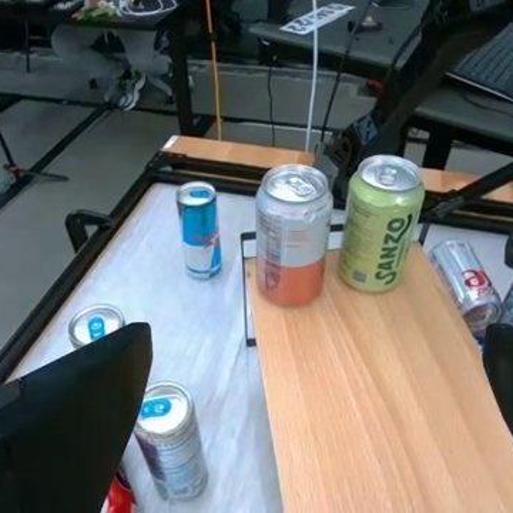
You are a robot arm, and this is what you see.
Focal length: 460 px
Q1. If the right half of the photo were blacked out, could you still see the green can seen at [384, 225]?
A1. no

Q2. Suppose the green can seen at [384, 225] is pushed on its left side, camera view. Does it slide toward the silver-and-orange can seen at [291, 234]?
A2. no

